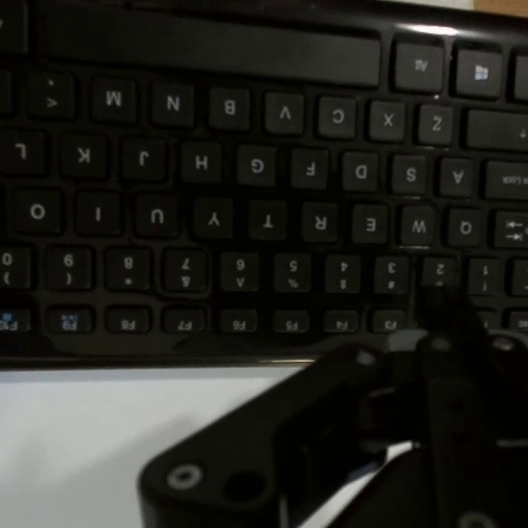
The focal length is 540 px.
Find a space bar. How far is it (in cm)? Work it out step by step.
Pixel: (125, 37)
Edges: (45, 29), (380, 62)
Span in the image = sqrt((380 - 45)^2 + (62 - 29)^2) = 337 px
Actual span ≈ 11.1 cm
Depth = focal length * actual span / span in the image = 540 * 11.1 / 337 = 17.8 cm
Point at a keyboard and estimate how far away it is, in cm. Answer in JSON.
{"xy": [183, 180], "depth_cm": 18.6}
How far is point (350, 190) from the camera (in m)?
0.197
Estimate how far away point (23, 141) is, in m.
0.175
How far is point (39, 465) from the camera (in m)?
0.210
